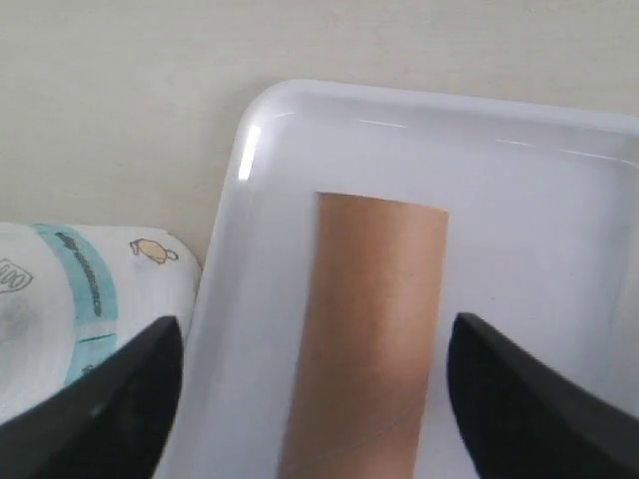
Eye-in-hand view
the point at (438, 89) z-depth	22.0 centimeters
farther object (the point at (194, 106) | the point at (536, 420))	the point at (194, 106)
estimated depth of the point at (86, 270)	20.5 centimeters
